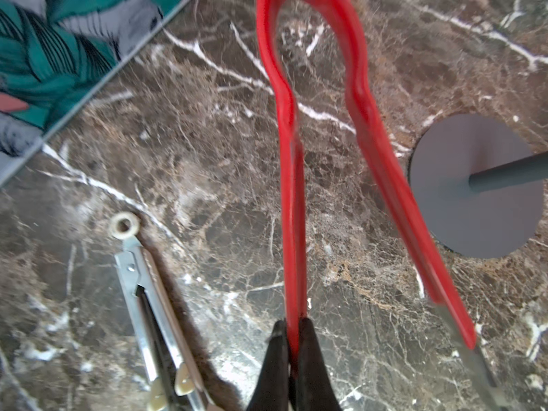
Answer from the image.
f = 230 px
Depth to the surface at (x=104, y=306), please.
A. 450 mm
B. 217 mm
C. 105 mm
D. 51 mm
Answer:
B. 217 mm
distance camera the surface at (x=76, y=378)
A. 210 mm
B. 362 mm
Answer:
A. 210 mm
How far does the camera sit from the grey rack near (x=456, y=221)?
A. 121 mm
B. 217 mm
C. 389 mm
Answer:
B. 217 mm
